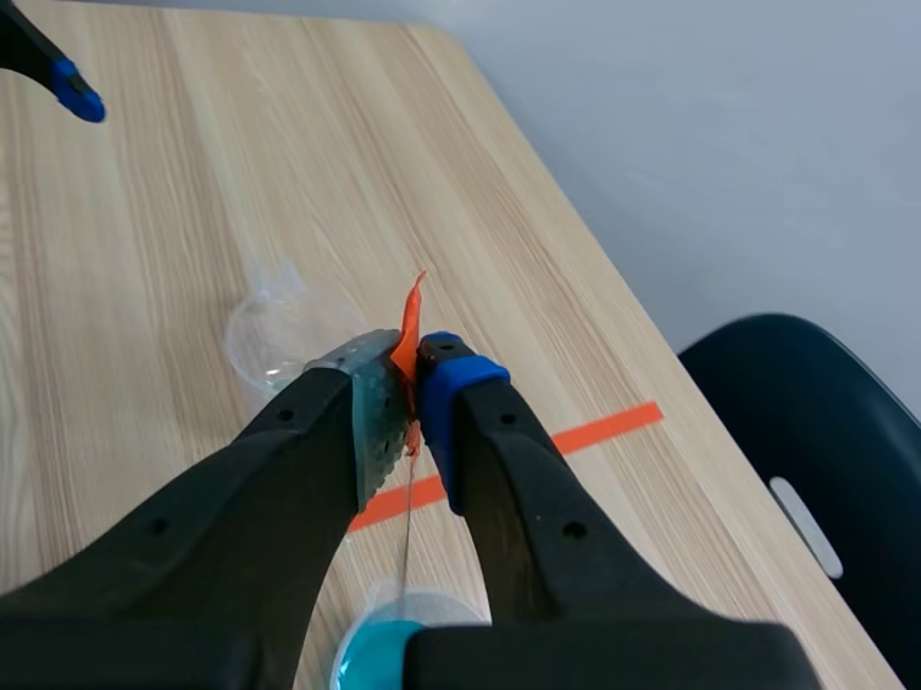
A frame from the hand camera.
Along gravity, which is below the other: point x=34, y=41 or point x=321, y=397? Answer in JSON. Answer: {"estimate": "point x=34, y=41"}
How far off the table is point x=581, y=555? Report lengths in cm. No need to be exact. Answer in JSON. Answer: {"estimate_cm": 36}
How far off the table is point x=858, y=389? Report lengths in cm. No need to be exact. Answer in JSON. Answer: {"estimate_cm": 7}
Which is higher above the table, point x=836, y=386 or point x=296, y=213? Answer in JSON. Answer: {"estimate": "point x=836, y=386"}
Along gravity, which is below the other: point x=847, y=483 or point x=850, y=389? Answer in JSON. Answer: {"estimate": "point x=847, y=483"}
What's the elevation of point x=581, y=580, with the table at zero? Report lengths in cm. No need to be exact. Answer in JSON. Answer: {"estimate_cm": 36}
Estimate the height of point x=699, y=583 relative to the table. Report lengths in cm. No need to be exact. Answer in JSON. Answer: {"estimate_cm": 0}
